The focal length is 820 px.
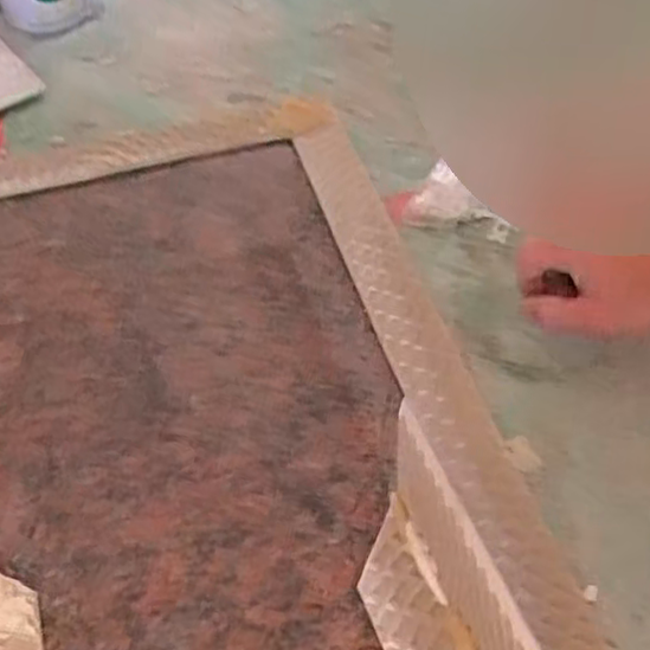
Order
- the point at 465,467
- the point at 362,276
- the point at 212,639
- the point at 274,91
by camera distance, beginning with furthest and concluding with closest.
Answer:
1. the point at 274,91
2. the point at 362,276
3. the point at 465,467
4. the point at 212,639

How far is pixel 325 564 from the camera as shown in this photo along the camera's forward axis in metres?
0.49

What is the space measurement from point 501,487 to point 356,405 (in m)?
0.12

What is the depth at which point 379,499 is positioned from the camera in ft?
1.67

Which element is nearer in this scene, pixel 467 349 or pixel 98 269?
pixel 467 349

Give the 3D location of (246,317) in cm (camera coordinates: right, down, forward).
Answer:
(-5.8, -0.5, 62.0)

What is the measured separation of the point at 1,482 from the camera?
53.9 centimetres

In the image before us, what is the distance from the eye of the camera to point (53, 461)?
547 mm

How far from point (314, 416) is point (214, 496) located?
86 millimetres

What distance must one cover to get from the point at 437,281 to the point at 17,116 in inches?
18.13

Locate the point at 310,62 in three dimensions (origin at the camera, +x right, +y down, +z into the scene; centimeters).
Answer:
(-1.3, -27.2, 88.3)

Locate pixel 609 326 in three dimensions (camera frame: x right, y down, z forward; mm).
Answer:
(199, 1, 560)

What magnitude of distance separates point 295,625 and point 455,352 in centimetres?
23.4

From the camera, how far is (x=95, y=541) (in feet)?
1.67

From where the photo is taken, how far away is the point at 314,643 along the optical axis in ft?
1.49

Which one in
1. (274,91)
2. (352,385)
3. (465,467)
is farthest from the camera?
(274,91)

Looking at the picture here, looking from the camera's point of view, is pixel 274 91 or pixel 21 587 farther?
pixel 274 91

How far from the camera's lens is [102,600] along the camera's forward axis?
1.579 ft

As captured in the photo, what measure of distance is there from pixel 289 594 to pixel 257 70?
585 millimetres

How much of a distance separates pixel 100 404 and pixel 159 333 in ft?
0.24

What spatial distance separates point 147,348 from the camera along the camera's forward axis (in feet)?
1.99

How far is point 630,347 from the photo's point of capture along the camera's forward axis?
57.4cm

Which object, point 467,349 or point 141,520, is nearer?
point 141,520
